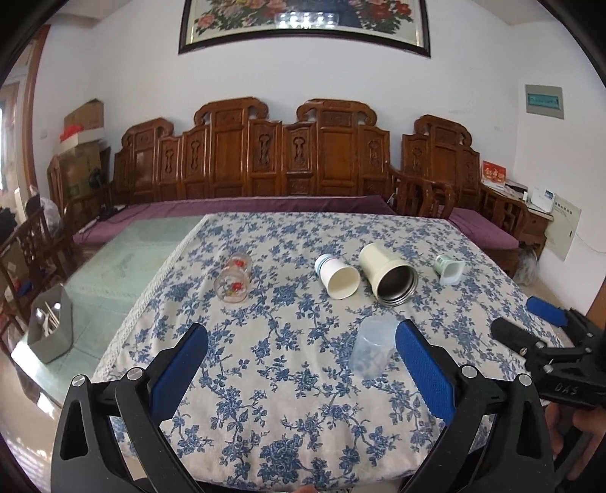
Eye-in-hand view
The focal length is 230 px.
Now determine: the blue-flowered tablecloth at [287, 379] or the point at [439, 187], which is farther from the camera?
The point at [439, 187].
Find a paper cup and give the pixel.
[336, 274]
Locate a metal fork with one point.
This image doesn't seem to have a metal fork in it.
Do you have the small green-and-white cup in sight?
Yes.
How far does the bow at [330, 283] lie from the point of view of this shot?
I don't see any bow in this image.
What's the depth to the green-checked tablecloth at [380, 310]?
I don't see a green-checked tablecloth.
